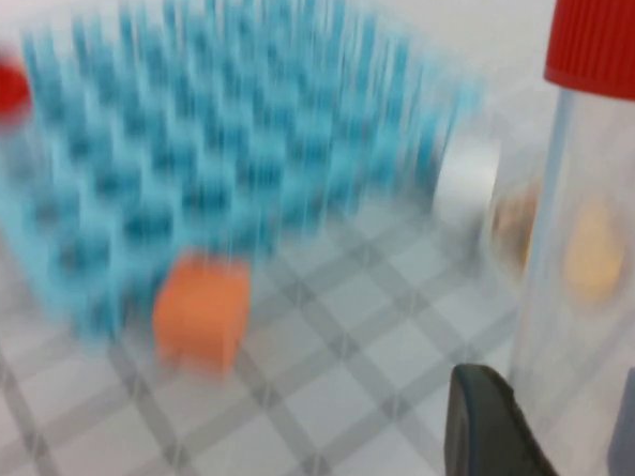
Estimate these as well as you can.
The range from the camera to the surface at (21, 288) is 38 centimeters.
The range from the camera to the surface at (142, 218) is 35 centimeters.
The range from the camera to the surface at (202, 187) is 37 centimeters.
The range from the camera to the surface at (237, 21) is 55 centimeters.
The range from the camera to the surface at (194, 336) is 31 centimeters.
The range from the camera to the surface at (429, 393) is 35 centimeters.
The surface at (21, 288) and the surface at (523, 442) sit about 35 centimeters from each other.
